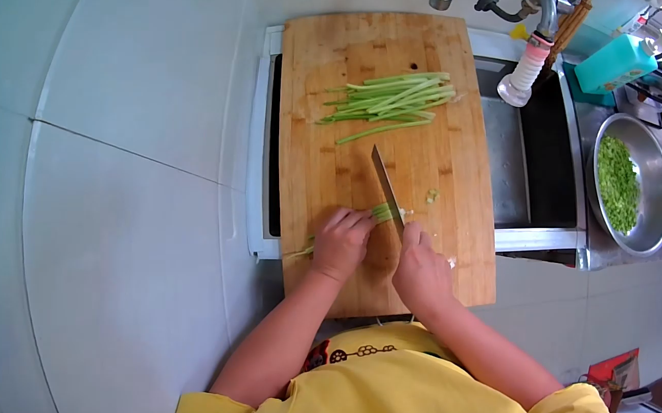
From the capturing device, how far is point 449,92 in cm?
49.5

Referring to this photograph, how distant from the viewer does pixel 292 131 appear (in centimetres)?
52.4

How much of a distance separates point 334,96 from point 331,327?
425 millimetres

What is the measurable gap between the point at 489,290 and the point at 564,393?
0.261 m

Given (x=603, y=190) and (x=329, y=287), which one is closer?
(x=329, y=287)

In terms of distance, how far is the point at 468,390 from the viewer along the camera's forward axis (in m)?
0.221

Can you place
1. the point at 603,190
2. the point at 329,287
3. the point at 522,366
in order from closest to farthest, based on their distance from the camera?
the point at 522,366
the point at 329,287
the point at 603,190

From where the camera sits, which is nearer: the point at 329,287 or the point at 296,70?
the point at 329,287

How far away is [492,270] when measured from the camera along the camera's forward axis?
479mm

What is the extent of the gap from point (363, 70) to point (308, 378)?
19.21 inches

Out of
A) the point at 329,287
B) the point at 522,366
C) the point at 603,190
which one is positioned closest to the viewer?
the point at 522,366

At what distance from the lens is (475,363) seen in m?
0.303

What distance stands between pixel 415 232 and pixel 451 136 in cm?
21.5

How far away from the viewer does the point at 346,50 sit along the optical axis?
1.741 ft

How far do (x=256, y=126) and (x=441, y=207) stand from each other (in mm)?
352

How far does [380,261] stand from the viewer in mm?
494

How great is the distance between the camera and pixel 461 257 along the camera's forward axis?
48.3 cm

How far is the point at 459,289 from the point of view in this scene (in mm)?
481

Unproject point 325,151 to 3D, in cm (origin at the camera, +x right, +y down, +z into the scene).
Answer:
(-0.9, -9.1, 51.6)

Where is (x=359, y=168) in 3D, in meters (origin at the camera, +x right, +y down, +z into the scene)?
(0.045, -0.063, 0.510)

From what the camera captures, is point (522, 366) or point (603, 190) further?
point (603, 190)

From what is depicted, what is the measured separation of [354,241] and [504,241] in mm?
305

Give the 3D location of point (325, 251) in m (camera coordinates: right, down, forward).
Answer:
(-0.008, 0.062, 0.436)
